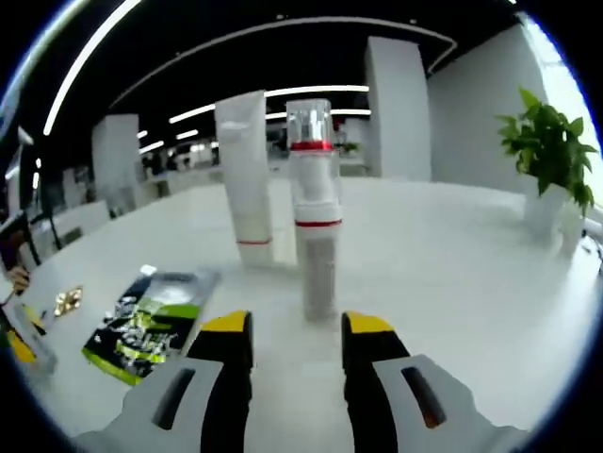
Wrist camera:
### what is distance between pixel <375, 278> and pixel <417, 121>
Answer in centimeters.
277.6

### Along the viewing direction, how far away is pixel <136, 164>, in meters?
2.961

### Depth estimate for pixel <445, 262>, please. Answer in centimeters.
22.3

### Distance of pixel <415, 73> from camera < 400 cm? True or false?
true

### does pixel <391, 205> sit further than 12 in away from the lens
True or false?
true

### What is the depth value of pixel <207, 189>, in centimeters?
91.4

